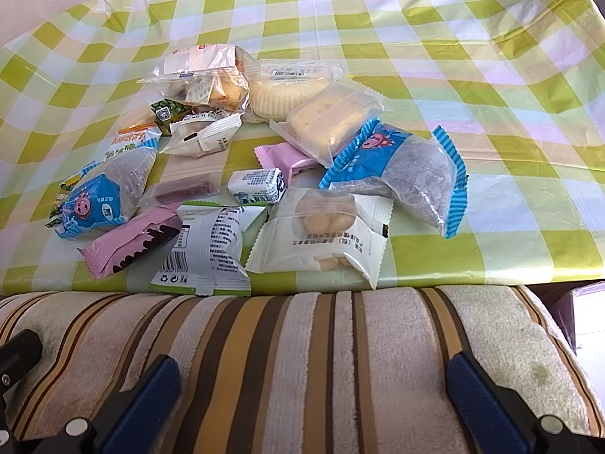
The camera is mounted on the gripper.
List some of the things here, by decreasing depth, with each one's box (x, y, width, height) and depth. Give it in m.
- packaged yellow bread: [245, 60, 100, 62], 0.227 m
- small white snack packet: [163, 111, 78, 47], 0.212 m
- pink snack packet: [254, 142, 66, 44], 0.204 m
- small white snack packet: [228, 168, 58, 37], 0.196 m
- packaged yellow bread: [269, 79, 116, 88], 0.186 m
- small white snack packet: [246, 187, 147, 102], 0.179 m
- blue snack bag: [56, 146, 101, 93], 0.177 m
- blue snack bag: [319, 118, 148, 121], 0.168 m
- white green snack packet: [150, 205, 116, 91], 0.167 m
- pink snack packet: [78, 204, 104, 75], 0.163 m

